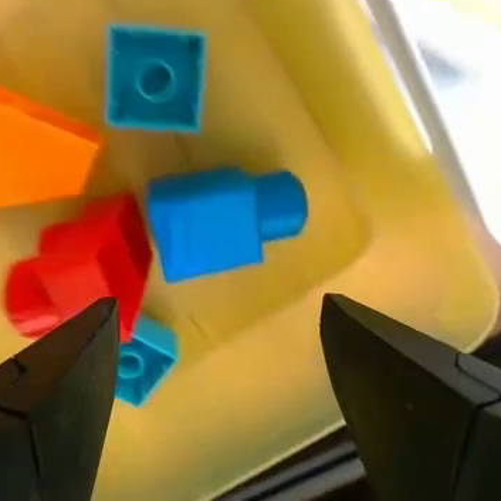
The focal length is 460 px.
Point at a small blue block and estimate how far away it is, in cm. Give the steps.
Position in the image: (149, 354)
Edge pixels: (118, 398), (165, 328)
Apparent size = √((165 − 118)² + (398 − 328)²) = 84 px
True size ≈ 3.6 cm
Distance from the camera = focal length × true size ÷ apparent size = 460 × 3.6 ÷ 84 = 19.7 cm
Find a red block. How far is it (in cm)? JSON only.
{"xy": [90, 266], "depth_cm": 13.3}
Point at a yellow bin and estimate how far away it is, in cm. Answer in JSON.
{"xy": [307, 115], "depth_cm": 18.5}
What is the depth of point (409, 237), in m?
0.207
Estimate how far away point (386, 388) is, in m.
0.078
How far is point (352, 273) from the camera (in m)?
0.213
